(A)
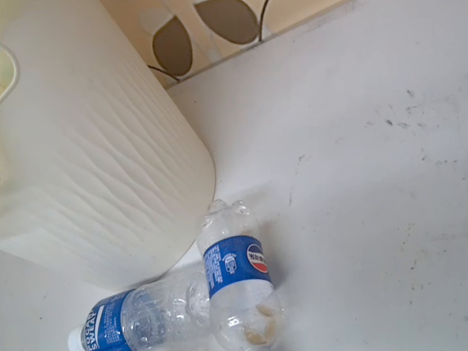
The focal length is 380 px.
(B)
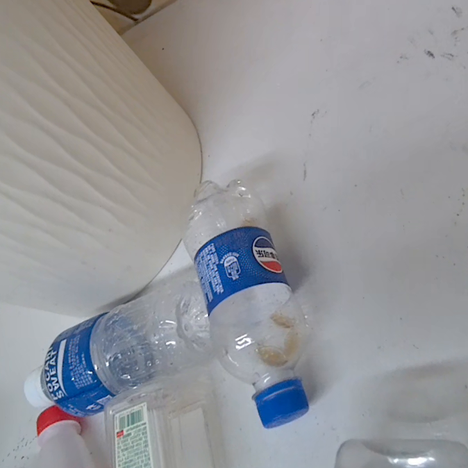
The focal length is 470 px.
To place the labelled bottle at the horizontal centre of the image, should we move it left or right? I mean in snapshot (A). right
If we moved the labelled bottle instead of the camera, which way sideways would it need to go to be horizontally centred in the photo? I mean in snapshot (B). right
